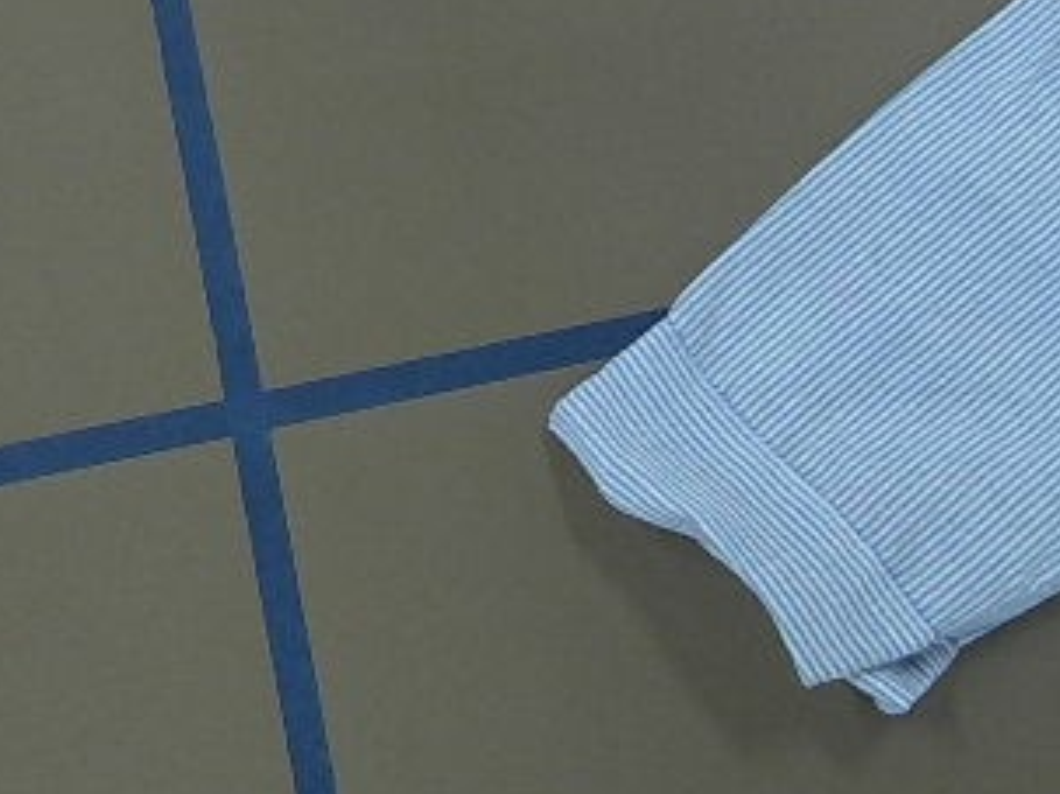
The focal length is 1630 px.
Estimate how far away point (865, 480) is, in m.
0.41
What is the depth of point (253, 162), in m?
0.43
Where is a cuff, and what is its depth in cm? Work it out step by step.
Location: (648, 428)
Edges: (602, 370), (869, 671)
Span in pixels = √((869 - 602)² + (671 - 370)²) = 402 px
Real span ≈ 10.0 cm
Depth = focal length × real span / span in pixels = 1630 × 10.0 / 402 = 40.5 cm
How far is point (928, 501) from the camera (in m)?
0.41
